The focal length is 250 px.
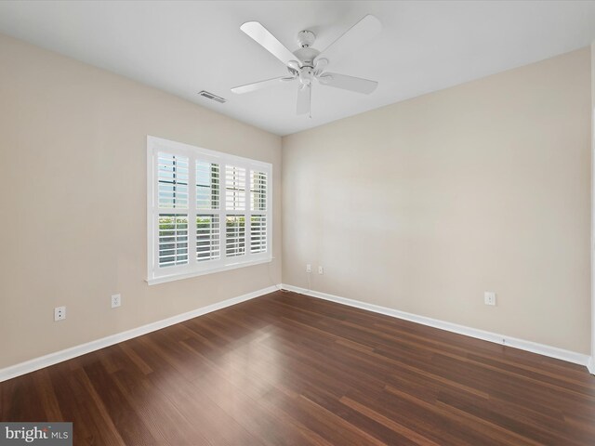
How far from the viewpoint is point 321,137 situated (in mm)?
3887

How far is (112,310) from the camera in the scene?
249 centimetres

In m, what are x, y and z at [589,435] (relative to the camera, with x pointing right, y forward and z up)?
(1.68, 1.44, -1.22)

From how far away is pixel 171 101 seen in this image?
2.93 metres

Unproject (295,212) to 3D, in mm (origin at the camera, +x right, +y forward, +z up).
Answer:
(-39, 4230, 181)

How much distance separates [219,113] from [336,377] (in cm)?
337

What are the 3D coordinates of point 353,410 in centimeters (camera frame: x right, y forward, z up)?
(37, 163, -122)

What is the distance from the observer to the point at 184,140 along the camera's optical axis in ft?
10.0

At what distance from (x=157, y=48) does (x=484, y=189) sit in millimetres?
3324

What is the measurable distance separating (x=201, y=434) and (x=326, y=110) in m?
3.44

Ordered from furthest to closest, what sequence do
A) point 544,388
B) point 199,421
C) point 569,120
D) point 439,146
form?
point 439,146
point 569,120
point 544,388
point 199,421

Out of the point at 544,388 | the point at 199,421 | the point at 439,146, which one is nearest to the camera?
the point at 199,421

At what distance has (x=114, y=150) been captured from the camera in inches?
98.6

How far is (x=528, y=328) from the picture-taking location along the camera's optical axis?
7.70ft

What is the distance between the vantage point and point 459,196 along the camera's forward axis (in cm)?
270

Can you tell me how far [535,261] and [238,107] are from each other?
11.8 feet

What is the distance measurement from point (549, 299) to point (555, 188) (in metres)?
1.00

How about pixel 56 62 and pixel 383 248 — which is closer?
pixel 56 62

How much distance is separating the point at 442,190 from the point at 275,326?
2451 mm

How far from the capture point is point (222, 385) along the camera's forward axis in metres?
1.88

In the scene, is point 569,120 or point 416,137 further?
point 416,137

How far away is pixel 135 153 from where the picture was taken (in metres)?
2.65

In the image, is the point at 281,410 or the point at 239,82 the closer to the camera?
the point at 281,410
